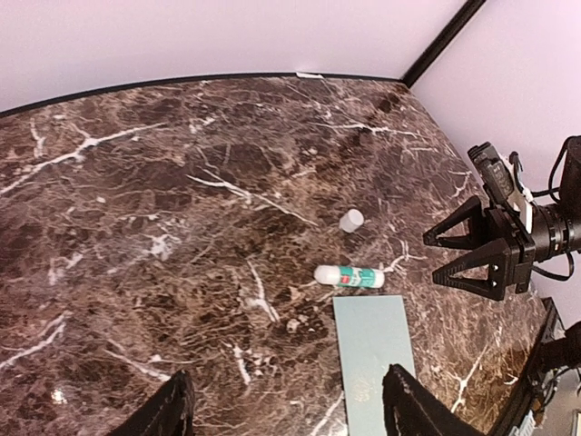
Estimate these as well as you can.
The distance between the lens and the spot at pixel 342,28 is 51.6 cm.
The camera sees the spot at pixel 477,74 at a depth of 63.1 cm.
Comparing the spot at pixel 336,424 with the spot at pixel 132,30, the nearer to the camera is the spot at pixel 336,424.
